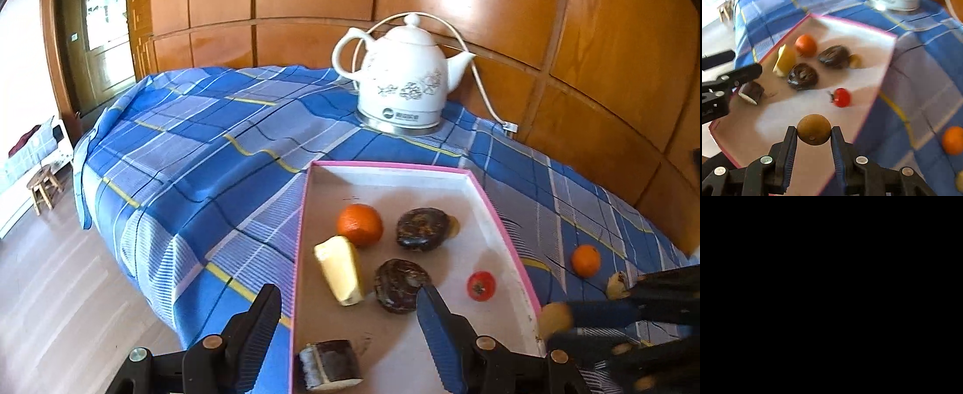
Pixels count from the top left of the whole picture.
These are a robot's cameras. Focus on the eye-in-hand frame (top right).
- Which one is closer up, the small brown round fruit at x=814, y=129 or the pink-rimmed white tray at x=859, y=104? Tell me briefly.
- I'd say the small brown round fruit.
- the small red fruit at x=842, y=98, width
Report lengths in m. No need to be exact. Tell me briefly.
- 0.03 metres wide.
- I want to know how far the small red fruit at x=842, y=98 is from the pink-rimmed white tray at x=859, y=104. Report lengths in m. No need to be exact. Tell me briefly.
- Roughly 0.03 metres.
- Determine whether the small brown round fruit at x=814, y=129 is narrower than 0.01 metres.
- nope
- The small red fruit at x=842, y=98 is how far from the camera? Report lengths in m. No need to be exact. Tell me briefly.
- Around 0.20 metres.
